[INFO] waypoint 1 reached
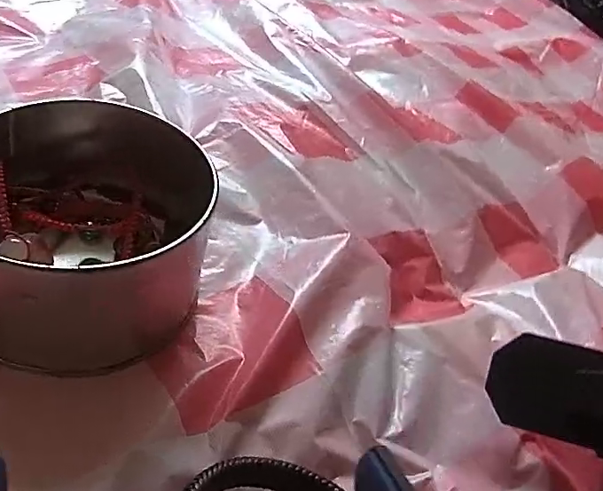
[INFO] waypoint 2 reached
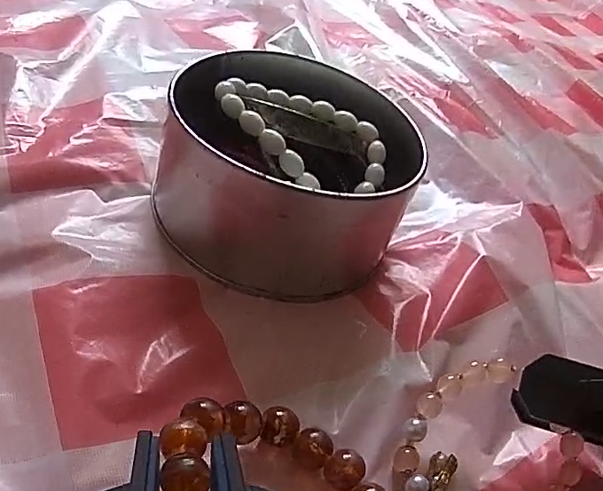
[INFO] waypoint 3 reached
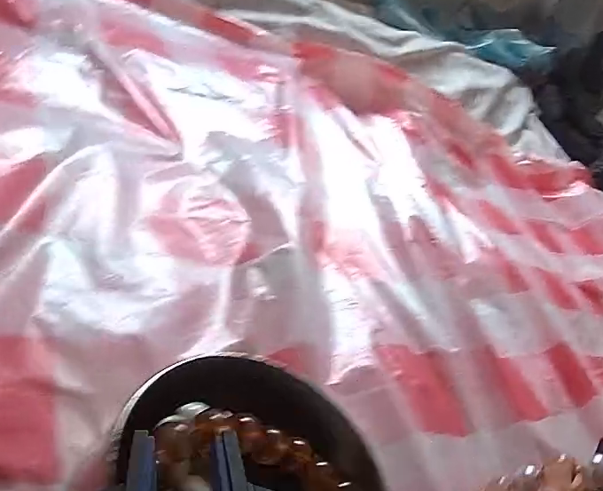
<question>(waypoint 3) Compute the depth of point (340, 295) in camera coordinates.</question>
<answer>0.299 m from the camera.</answer>
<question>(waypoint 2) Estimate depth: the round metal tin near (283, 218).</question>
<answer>Estimated at 0.169 m.</answer>
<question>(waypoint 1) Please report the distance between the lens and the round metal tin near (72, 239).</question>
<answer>The camera is 0.191 m from the round metal tin near (72, 239).</answer>
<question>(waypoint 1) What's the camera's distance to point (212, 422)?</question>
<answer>Looks like 0.162 m.</answer>
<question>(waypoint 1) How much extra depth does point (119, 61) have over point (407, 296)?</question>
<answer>0.068 m more distance.</answer>
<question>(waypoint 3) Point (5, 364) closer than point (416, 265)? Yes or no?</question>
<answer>Yes.</answer>
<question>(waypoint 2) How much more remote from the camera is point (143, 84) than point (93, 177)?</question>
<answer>Point (143, 84) is 0.055 m farther back.</answer>
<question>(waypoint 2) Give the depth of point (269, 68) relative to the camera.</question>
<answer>Depth: 0.231 m.</answer>
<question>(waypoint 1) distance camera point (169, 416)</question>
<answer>Roughly 0.159 m.</answer>
